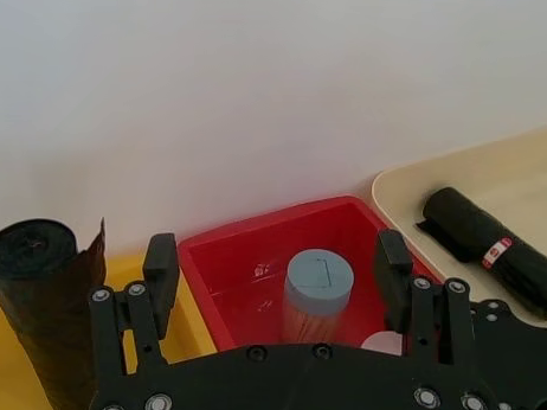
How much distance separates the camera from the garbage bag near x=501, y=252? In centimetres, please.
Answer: 47.1cm.
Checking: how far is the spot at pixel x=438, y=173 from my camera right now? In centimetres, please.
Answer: 53.1cm.
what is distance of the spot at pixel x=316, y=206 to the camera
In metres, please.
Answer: 0.459m.
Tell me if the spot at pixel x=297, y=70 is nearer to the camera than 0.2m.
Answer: No.
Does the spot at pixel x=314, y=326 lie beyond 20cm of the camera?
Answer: Yes.
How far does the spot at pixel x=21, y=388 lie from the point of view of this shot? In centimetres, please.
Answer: 35.0cm.
